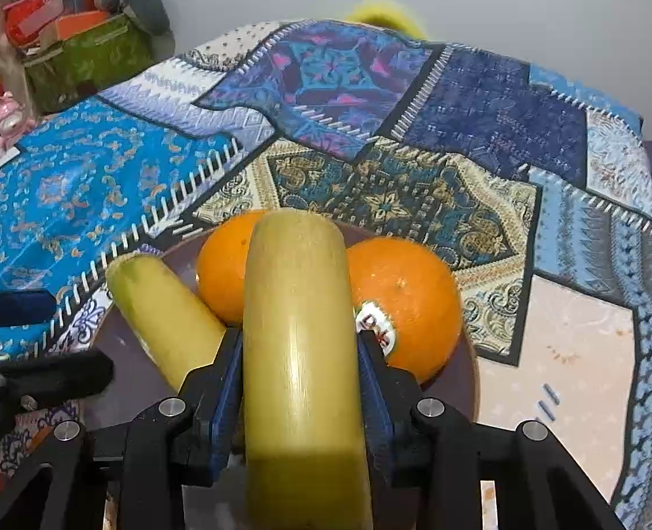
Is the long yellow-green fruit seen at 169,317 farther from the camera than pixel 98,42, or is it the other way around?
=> pixel 98,42
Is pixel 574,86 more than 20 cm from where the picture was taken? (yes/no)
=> yes
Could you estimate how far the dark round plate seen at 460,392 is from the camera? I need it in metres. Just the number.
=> 0.147
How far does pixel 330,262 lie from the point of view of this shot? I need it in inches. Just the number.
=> 4.6
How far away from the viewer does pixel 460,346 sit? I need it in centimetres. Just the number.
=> 15.9
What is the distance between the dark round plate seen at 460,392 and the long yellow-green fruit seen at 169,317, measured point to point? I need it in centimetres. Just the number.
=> 13.5
